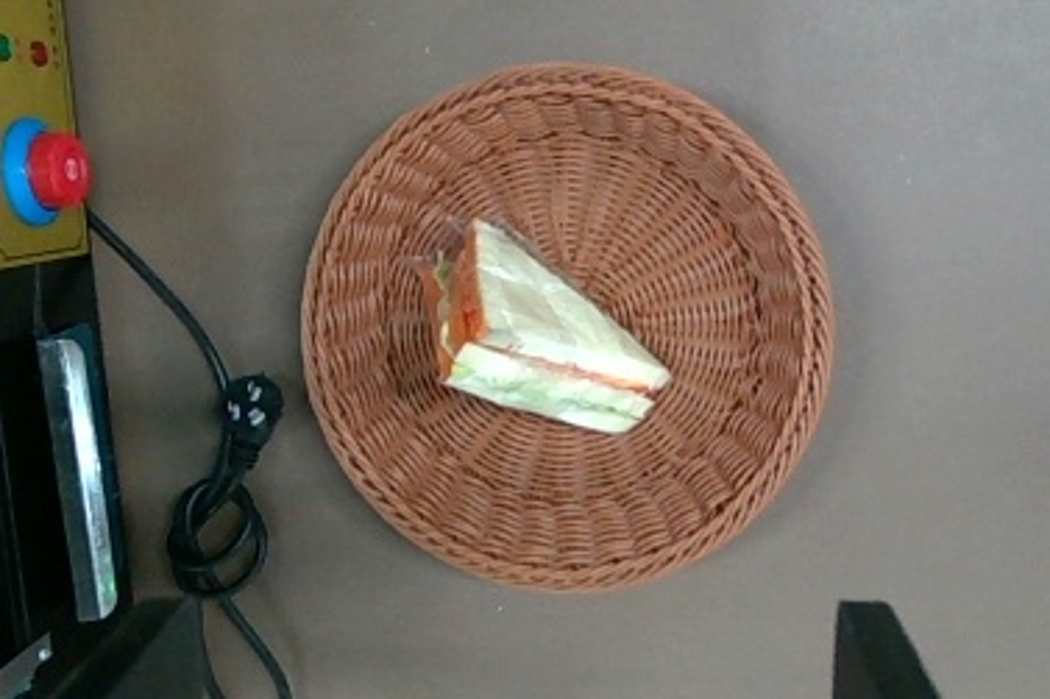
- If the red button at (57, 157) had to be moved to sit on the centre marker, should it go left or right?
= right
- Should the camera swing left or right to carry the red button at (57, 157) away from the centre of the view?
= right
